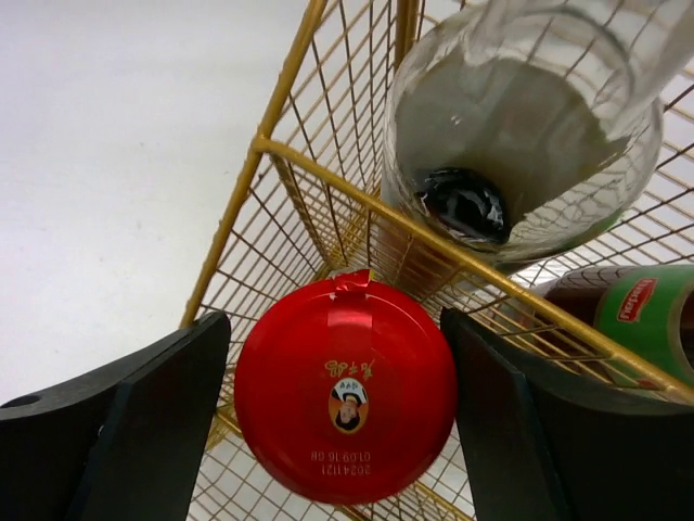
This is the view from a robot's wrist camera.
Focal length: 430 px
Query: Let's figure out how wide the red cap is. (in inches) Leave out the unit.
Result: 2.5
Query: Tell me the distance from the camera to the red cap. (in inches) Leave out the unit.
Result: 4.7
